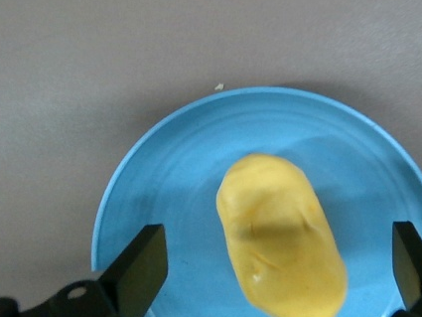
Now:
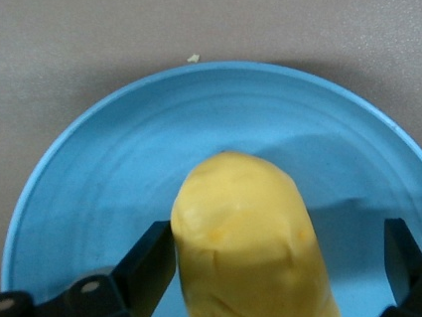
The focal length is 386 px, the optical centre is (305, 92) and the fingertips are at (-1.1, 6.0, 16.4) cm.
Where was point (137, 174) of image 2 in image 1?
[183, 178]
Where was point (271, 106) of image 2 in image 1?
[282, 118]
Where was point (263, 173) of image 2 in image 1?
[281, 167]
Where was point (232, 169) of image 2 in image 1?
[259, 165]
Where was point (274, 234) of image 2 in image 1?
[292, 209]
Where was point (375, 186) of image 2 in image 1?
[366, 172]
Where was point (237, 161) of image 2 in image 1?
[262, 159]
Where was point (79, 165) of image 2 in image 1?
[140, 175]
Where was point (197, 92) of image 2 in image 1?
[224, 112]
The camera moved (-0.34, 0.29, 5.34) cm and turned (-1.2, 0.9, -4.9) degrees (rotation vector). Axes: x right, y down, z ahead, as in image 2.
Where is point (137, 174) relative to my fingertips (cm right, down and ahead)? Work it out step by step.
Match in image 1: (183, 178)
Lens distortion: small
Without the rotation = (183, 178) rotated by (1.2, -0.9, 4.9) degrees = (170, 159)
Shift in x = 170 − 137 = 33 px
Pixels from centre = 170 − 305 = -135 px
Depth = (focal length × move right − pixels from centre × move ahead) / shift = (386 × (-0.34) − (-135) × 5.34) / 33 = (-131.24 − (-720.9)) / 33 = 589.66 / 33 = 17.9 cm
Right of the camera = (x − centre x) × depth / focal length = (137 − 305) × 17.9 / 386 = -7.8 cm
Down from the camera = (y − centre y) × depth / focal length = (174 − 92) × 17.9 / 386 = 3.8 cm
Offset = (right, down, depth) − fingertips = (-7.8, 3.8, 17.9) − (-1.1, 6.0, 16.4) = (-6.7, -2.2, 1.5) cm
Between the fingers? no
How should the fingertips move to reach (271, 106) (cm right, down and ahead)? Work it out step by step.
Match in image 1: (282, 118)
Lens distortion: small
Without the rotation = (282, 118) rotated by (1.2, -0.9, 4.9) degrees = (274, 108)
Shift in x = 274 − 271 = 3 px, too small to triangulate
Depth by eye ≈ 16.9 cm
Right of the camera = (x − centre x) × depth / focal length = (271 − 305) × 16.9 / 386 = -1.5 cm
Down from the camera = (y − centre y) × depth / focal length = (106 − 92) × 16.9 / 386 = 0.6 cm
Offset = (right, down, depth) − fingertips = (-1.5, 0.6, 16.9) − (-1.1, 6.0, 16.4) = (-0.4, -5.4, 0.5) cm
Between the fingers? no
